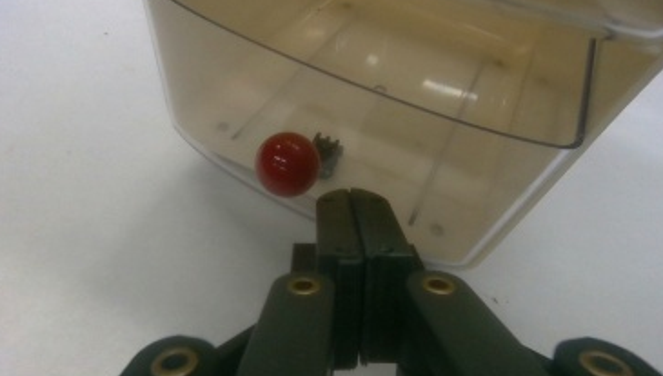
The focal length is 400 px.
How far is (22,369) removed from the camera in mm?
113

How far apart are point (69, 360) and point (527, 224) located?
18.3 centimetres

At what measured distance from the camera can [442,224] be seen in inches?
5.87

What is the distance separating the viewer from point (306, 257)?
84 millimetres

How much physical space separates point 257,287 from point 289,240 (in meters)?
0.02

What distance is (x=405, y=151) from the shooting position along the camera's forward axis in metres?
0.17

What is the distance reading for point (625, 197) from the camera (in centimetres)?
19.9

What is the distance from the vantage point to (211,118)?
163 millimetres

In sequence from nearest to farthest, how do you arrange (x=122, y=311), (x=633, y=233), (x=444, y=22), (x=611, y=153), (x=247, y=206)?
(x=122, y=311) < (x=247, y=206) < (x=633, y=233) < (x=611, y=153) < (x=444, y=22)

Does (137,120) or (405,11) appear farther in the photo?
(405,11)

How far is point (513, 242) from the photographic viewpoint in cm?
17.1

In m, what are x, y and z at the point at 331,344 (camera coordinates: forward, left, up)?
(0.055, 0.000, -0.022)

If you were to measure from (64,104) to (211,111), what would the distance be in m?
0.08

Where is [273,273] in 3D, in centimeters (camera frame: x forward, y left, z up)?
(14.6, 2.2, -3.2)

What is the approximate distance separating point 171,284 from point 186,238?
0.062ft

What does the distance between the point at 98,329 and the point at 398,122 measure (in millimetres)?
142

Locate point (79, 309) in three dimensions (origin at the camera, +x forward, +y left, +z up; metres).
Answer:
(0.127, 0.084, -0.041)

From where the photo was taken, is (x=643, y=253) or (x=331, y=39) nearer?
(x=643, y=253)

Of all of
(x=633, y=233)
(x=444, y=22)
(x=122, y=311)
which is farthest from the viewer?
(x=444, y=22)

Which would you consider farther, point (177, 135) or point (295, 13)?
point (295, 13)

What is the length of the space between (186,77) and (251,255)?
0.234ft

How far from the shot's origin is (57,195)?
15.1 centimetres

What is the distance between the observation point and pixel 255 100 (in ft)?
0.57
